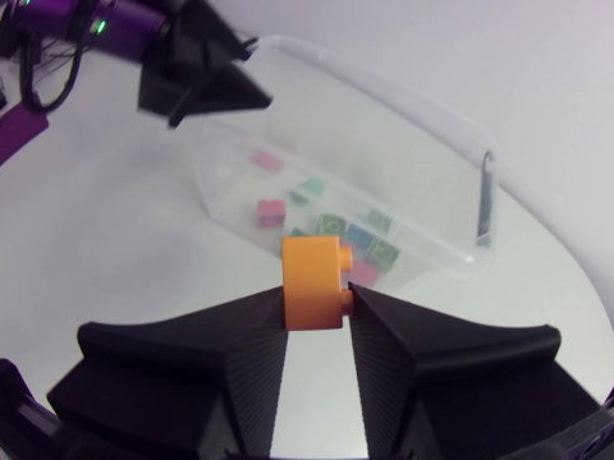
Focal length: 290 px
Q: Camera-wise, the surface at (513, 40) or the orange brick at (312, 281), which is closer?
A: orange brick at (312, 281)
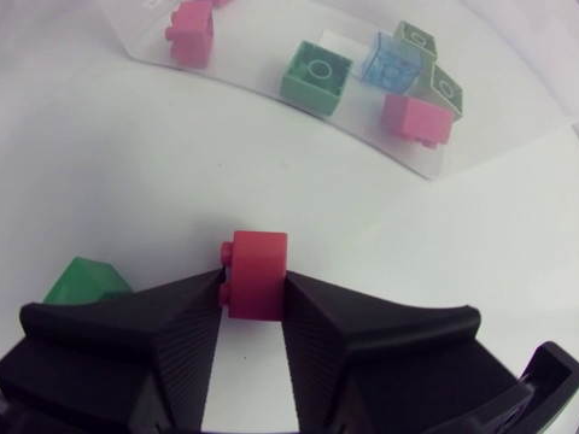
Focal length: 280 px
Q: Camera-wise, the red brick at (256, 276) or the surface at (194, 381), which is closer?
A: surface at (194, 381)
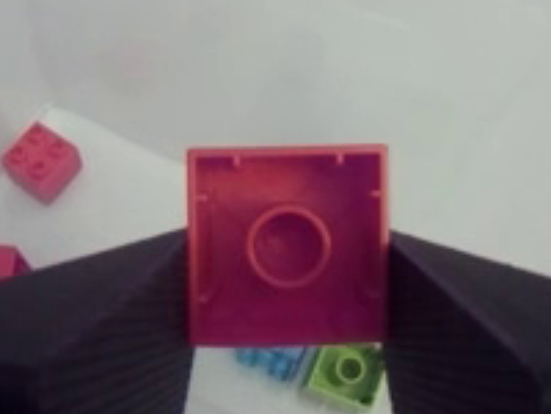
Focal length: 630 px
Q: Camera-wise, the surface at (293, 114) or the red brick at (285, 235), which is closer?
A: red brick at (285, 235)
